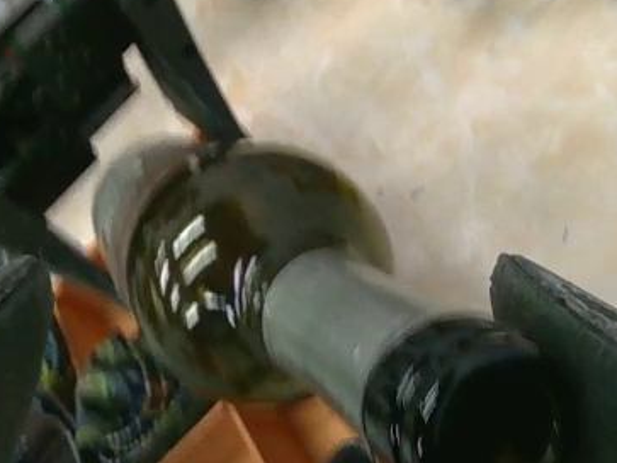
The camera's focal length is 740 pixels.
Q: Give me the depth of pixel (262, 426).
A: About 403 mm.
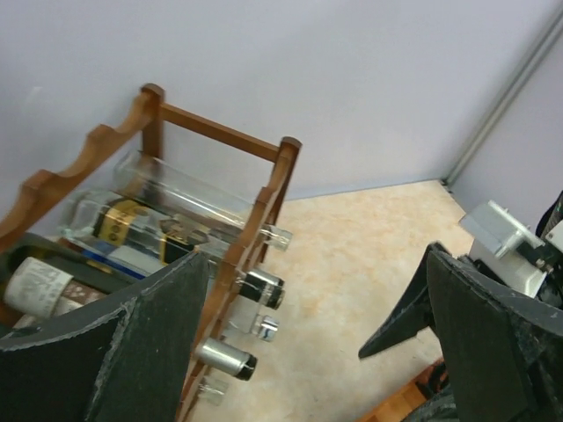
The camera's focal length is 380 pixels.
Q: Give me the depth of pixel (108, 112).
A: About 560 mm.
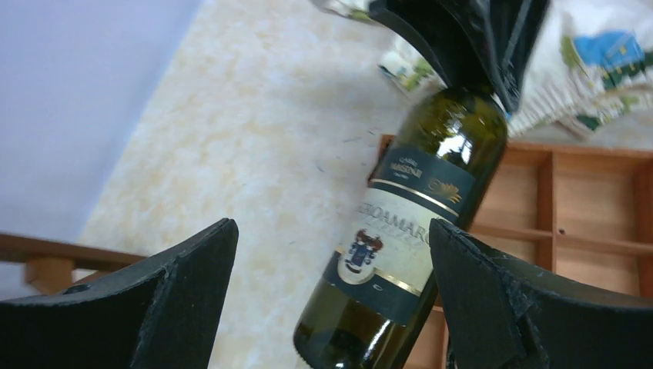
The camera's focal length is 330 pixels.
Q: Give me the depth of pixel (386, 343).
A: About 182 mm.
